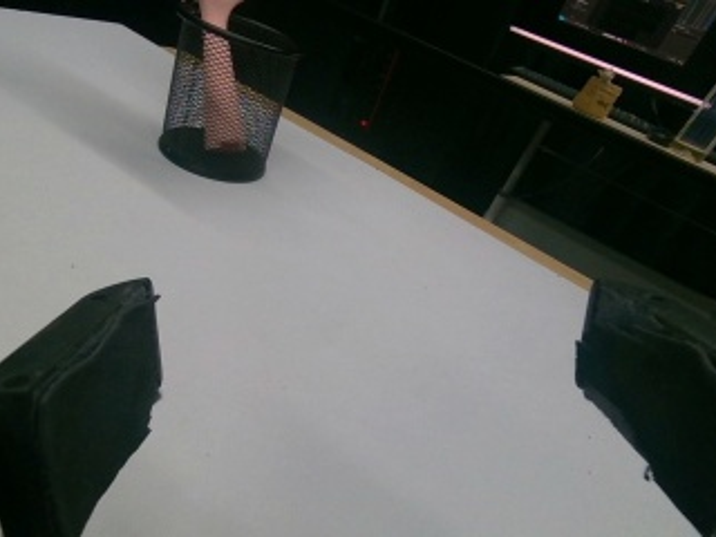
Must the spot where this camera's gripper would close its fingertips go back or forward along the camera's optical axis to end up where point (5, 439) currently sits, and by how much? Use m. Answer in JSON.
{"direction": "back", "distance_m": 0.058}

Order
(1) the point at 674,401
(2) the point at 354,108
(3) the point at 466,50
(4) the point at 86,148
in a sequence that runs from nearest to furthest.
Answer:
(1) the point at 674,401, (4) the point at 86,148, (3) the point at 466,50, (2) the point at 354,108

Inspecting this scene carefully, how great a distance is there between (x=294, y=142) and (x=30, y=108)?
230mm

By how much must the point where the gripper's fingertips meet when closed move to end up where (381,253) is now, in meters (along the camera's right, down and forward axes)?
(0.014, -0.017, 0.236)

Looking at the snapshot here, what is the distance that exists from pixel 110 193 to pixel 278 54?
0.138 metres

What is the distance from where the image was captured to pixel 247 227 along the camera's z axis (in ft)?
1.013

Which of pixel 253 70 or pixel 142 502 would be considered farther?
pixel 253 70

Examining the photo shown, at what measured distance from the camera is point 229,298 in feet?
0.797

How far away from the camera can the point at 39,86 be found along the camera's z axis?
1.185 feet

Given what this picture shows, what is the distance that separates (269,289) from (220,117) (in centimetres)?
13.9

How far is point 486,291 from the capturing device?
36.3cm

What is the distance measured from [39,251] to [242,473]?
5.58 inches

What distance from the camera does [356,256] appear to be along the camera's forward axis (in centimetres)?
33.3

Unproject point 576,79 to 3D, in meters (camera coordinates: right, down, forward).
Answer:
(0.651, -0.567, 1.494)

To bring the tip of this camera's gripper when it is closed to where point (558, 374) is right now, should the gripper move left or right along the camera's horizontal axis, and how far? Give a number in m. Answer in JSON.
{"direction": "right", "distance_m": 0.120}

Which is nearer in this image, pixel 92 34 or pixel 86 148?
pixel 86 148

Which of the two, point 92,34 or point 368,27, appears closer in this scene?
point 92,34

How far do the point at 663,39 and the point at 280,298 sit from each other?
1573 mm

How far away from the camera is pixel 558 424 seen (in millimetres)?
262

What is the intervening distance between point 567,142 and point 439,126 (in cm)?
42.7

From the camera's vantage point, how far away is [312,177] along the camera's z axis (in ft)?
1.369

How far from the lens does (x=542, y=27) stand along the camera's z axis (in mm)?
1483

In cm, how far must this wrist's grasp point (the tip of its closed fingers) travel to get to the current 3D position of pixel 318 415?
10.7

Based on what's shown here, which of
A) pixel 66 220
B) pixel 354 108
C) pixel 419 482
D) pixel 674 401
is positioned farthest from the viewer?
pixel 354 108

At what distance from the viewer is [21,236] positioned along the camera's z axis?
0.220 metres

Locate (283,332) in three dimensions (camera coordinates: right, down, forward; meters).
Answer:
(-0.037, 0.031, 0.237)

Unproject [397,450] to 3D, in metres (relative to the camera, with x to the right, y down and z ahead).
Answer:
(0.016, 0.076, 0.204)
